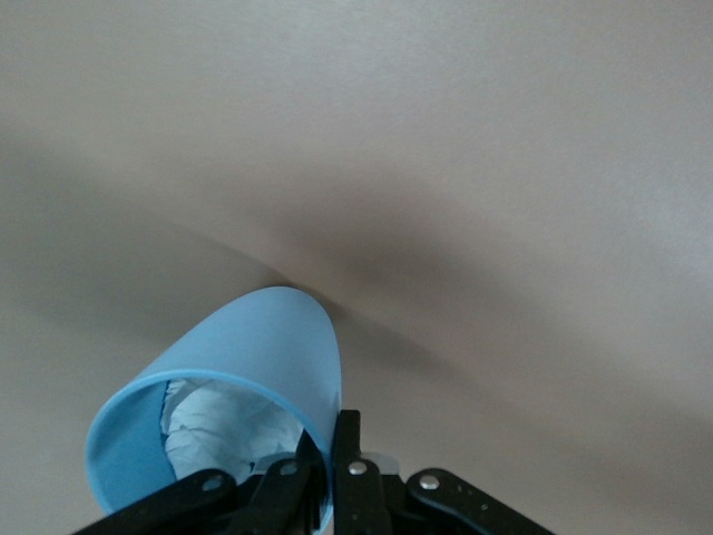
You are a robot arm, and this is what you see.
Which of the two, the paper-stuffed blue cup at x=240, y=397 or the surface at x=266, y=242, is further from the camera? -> surface at x=266, y=242
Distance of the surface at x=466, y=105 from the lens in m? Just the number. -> 0.207
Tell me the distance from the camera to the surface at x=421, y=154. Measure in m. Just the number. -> 0.215
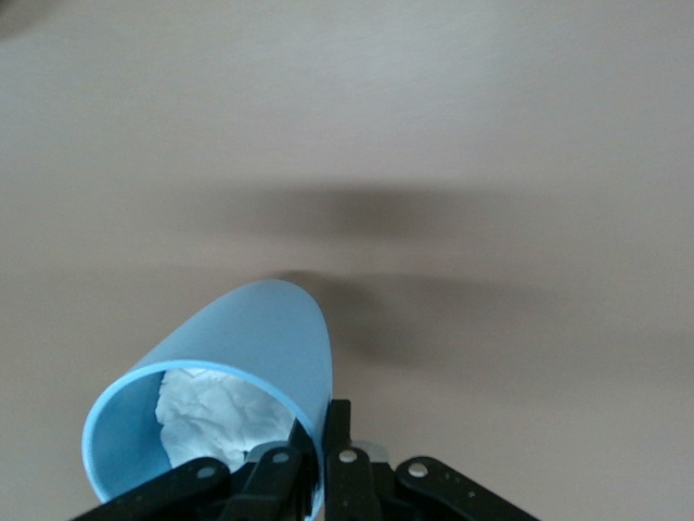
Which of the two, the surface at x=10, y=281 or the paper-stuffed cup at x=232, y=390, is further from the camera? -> surface at x=10, y=281
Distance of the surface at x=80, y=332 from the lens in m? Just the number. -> 0.283
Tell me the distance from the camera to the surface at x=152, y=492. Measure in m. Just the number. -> 0.101
